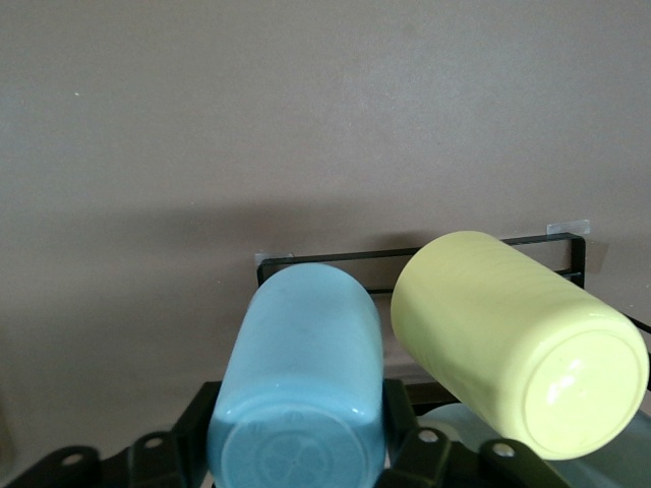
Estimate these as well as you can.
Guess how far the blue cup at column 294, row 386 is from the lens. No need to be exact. Depth: 12 cm.
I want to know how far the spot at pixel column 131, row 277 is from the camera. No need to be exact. The depth is 29 cm.
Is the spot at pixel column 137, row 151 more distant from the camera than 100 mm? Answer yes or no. Yes
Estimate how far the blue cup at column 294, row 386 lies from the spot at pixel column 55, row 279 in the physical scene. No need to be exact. It's about 25 cm.
